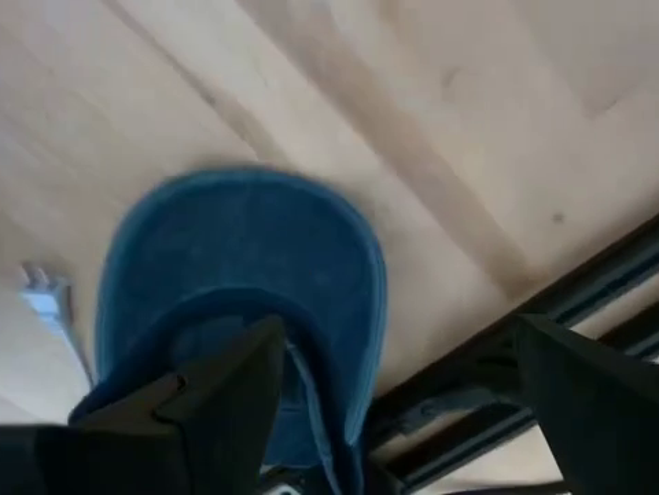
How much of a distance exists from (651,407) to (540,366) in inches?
1.20

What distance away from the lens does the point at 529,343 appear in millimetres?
97

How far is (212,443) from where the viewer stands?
0.069 metres

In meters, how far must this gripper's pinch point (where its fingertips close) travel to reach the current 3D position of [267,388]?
0.035

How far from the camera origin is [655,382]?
0.067m

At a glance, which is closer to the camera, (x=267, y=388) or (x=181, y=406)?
(x=181, y=406)

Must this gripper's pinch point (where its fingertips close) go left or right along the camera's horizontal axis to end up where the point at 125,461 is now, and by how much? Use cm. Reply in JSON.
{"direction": "left", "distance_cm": 3.9}

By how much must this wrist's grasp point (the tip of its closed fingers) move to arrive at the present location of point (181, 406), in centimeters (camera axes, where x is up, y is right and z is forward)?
(-0.3, -3.8, -4.4)

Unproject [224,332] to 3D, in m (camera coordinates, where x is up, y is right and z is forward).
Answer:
(-0.048, -0.060, 0.259)

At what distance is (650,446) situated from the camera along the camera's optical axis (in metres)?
0.061

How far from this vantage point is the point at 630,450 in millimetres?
65

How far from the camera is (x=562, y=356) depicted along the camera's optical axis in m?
0.083

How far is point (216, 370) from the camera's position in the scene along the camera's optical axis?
76mm

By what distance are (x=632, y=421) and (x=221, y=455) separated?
6.4 centimetres

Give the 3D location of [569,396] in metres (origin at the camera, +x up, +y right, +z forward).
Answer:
(-0.028, 0.045, 0.081)

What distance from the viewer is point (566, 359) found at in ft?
0.267

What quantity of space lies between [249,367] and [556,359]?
0.195 feet

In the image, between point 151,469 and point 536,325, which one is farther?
point 536,325

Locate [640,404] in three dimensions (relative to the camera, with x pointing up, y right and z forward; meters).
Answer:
(-0.024, 0.047, 0.063)

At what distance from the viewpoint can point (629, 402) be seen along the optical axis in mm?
65
